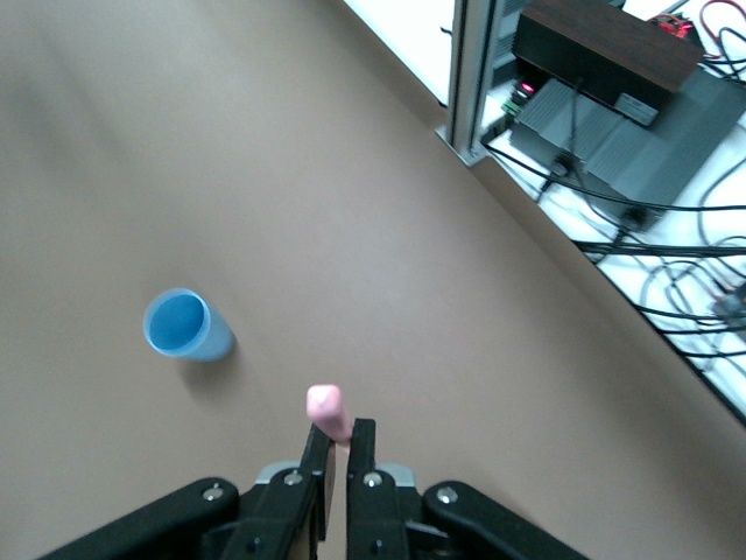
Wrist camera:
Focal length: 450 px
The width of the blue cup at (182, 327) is 0.110 m.
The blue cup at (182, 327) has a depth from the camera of 0.585 m.
